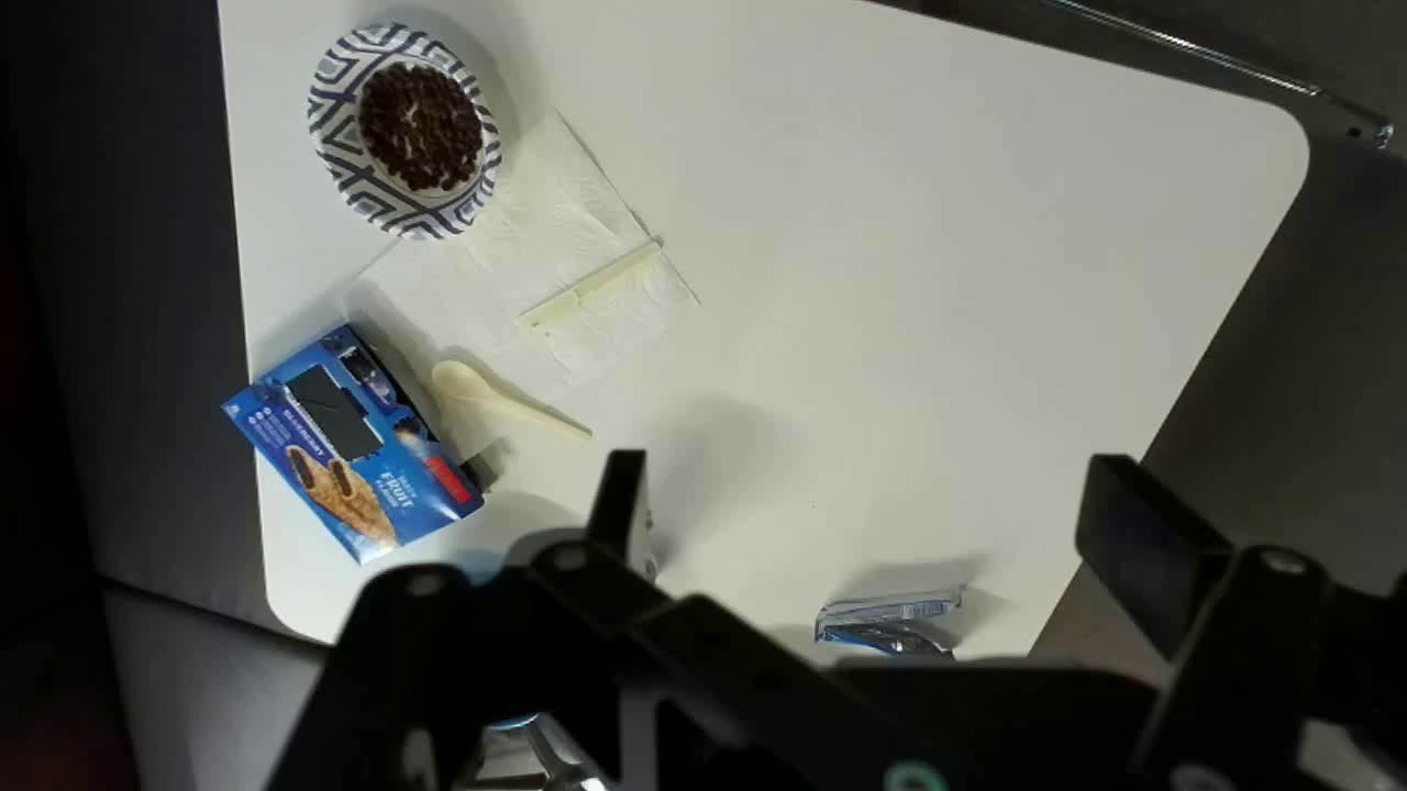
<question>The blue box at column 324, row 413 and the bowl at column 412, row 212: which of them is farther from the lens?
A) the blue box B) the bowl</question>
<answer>A) the blue box</answer>
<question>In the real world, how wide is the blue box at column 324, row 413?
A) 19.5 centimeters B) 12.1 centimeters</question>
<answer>A) 19.5 centimeters</answer>
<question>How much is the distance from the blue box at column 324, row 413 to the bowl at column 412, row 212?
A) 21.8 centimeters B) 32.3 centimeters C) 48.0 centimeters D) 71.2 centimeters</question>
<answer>A) 21.8 centimeters</answer>
